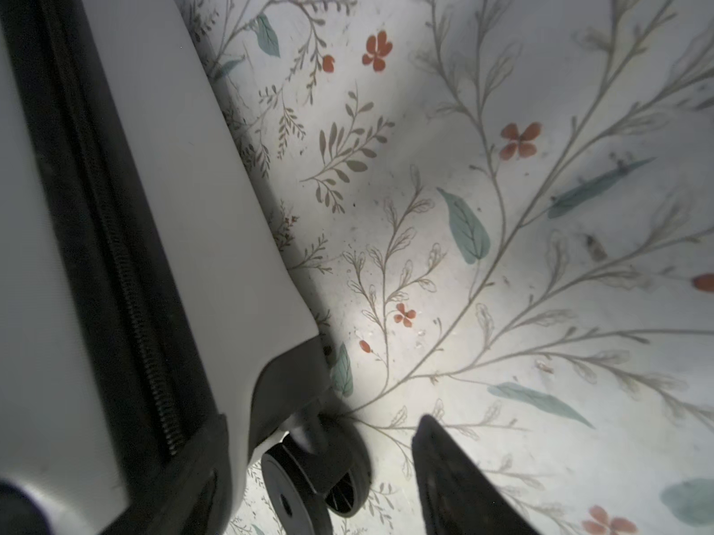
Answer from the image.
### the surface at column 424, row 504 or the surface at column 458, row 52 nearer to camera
The surface at column 424, row 504.

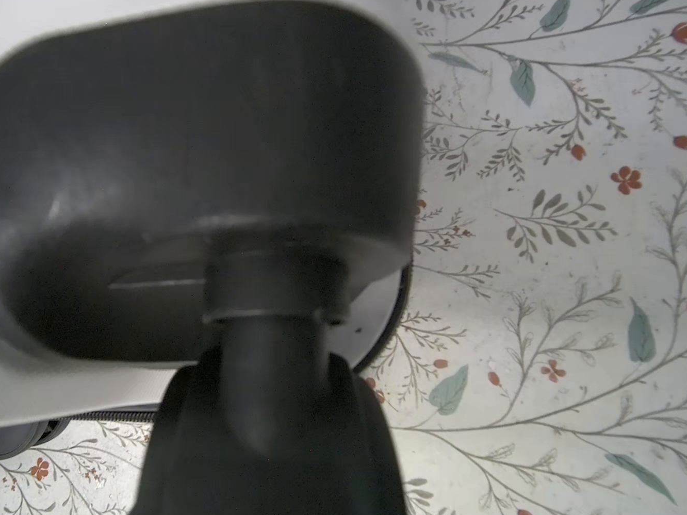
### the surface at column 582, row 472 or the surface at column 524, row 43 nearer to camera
The surface at column 582, row 472.

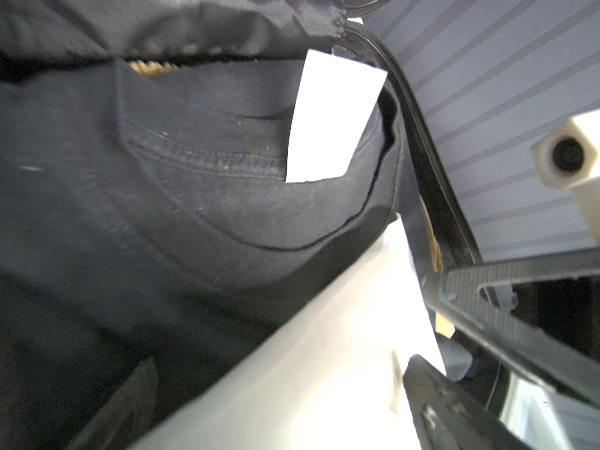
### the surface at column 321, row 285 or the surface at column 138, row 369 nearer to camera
The surface at column 138, row 369.

